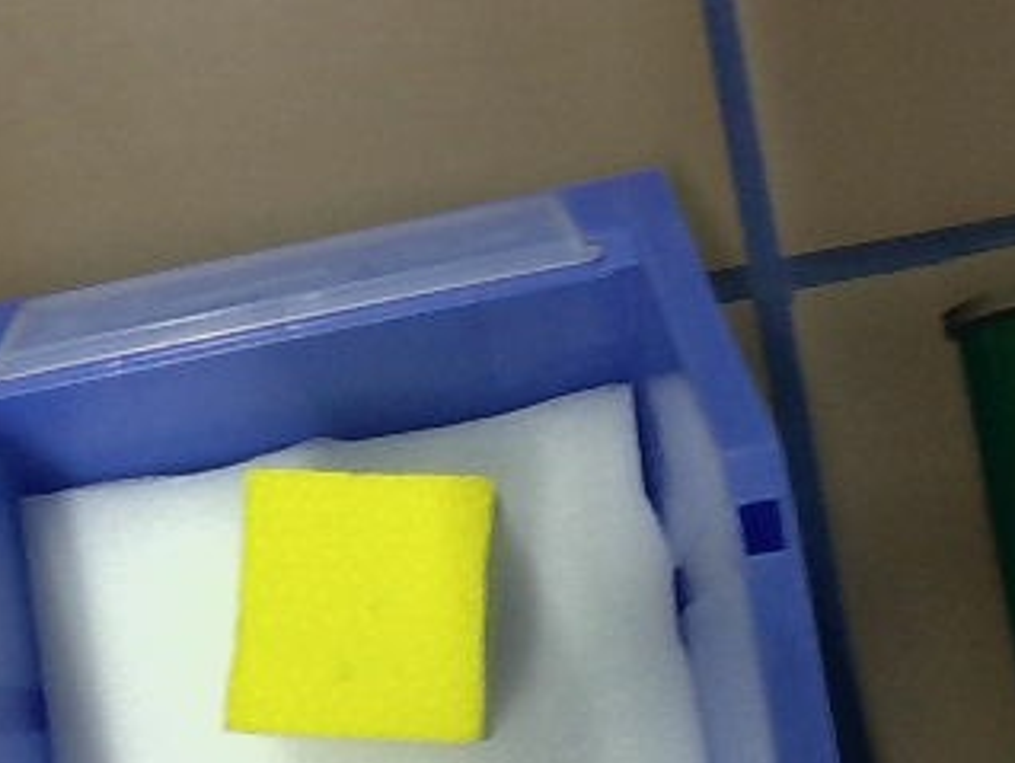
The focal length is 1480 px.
- Any idea how wide the yellow foam block at (365, 566) is? Tell me briefly.
- That'd be about 56 mm.
- How far is the blue bin at (493, 311) from where the picture was taken? Tell me briefly.
- Close to 370 mm.
- Say the depth of the yellow foam block at (365, 566). Tell me briefly.
- Roughly 335 mm from the viewpoint.
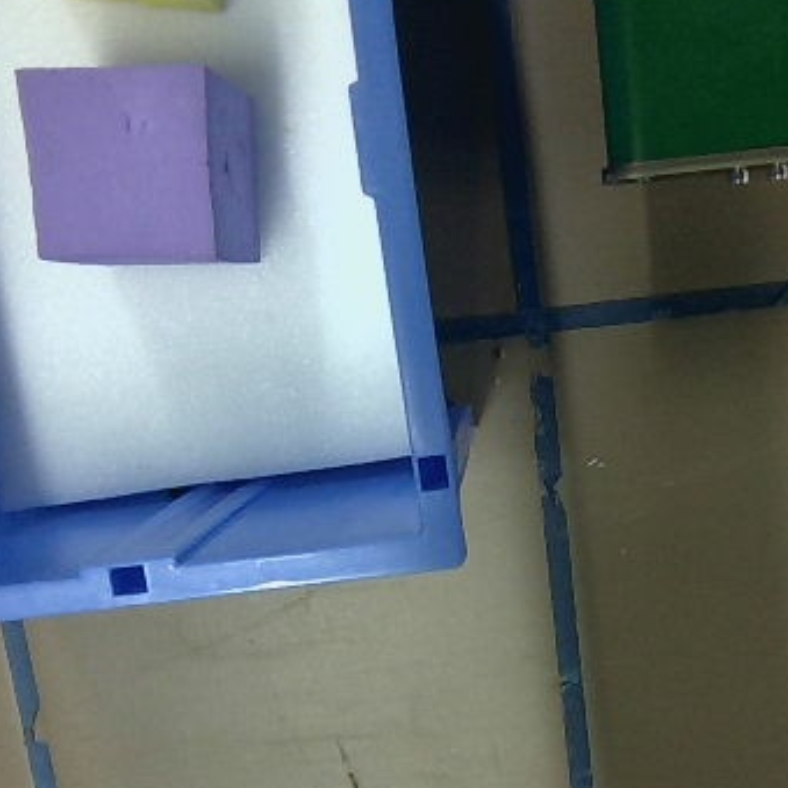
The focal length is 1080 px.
- Any idea how wide the purple block at (138, 152) is? Tell me briefly.
- That'd be about 73 mm.
- How far is the purple block at (138, 152) from where the picture was taken? Tell me briefly.
- Close to 342 mm.
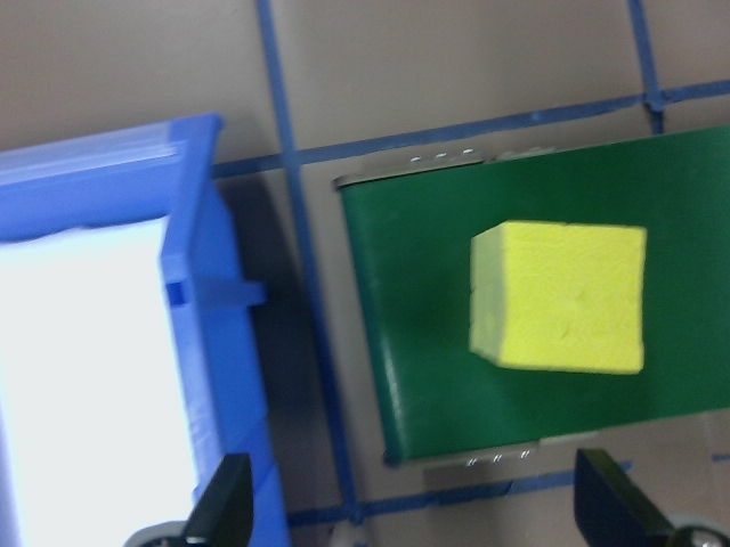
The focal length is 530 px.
- How far is the blue bin at (140, 173) from where the picture was taken? Tell me briefly.
- Close to 292 mm.
